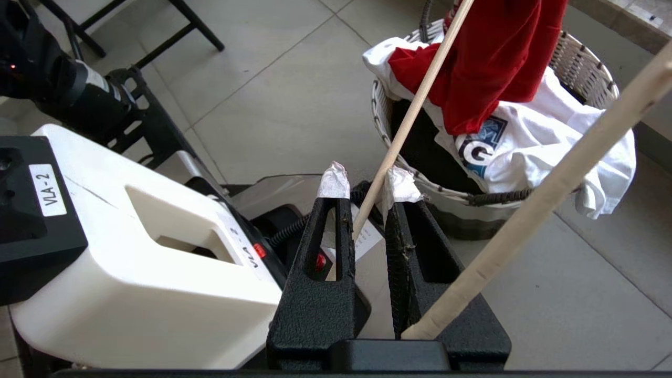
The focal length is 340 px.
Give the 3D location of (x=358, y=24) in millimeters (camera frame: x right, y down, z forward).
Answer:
(67, -534, 1106)

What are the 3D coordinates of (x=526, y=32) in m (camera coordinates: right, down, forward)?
(0.191, -0.157, 0.341)

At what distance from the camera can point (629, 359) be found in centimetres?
66.6

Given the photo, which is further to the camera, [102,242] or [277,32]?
[277,32]

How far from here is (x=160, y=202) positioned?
305 mm

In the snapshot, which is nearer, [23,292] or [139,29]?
[23,292]

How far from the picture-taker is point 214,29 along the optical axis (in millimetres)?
1274

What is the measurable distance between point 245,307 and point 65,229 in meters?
0.173

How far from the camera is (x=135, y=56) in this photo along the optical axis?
1.341m

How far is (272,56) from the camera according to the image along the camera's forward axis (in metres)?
1.155

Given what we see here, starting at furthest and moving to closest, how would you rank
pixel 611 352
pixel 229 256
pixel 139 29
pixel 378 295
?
pixel 139 29
pixel 611 352
pixel 378 295
pixel 229 256

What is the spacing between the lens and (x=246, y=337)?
1.213ft

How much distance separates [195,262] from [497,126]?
0.464 meters

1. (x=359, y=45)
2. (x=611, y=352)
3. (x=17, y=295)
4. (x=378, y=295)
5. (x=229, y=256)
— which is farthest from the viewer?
(x=359, y=45)

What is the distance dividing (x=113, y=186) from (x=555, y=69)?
2.247 ft

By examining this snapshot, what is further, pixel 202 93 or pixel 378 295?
pixel 202 93

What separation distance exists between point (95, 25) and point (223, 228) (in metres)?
1.584

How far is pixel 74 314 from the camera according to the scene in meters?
0.182

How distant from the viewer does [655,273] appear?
0.700m

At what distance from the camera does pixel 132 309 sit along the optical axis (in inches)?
8.08

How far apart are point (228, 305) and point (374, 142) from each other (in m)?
0.731

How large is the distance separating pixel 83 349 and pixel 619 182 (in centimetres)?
58.9

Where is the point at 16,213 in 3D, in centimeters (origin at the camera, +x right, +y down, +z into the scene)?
(-17.0, 1.3, 17.9)
